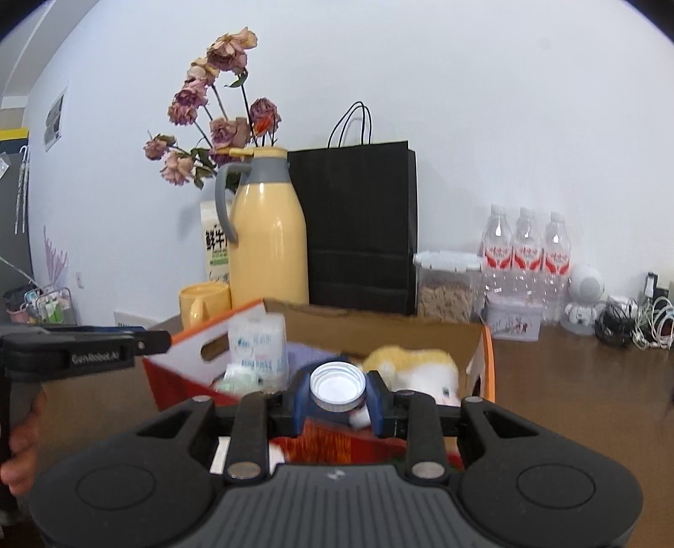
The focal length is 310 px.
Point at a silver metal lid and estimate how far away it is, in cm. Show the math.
Position in the image: (338, 387)
Opposite edges: (337, 361), (337, 412)
Apparent size = 412 − 361 = 51 px
True size ≈ 2.1 cm
Distance from the camera = focal length × true size / apparent size = 310 × 2.1 / 51 = 12.8 cm
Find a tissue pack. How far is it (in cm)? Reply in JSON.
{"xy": [258, 342], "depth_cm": 33.2}
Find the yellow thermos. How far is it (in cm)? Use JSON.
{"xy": [270, 236], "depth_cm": 47.7}
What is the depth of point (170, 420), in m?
0.075
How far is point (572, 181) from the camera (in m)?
0.470
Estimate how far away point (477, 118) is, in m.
0.508
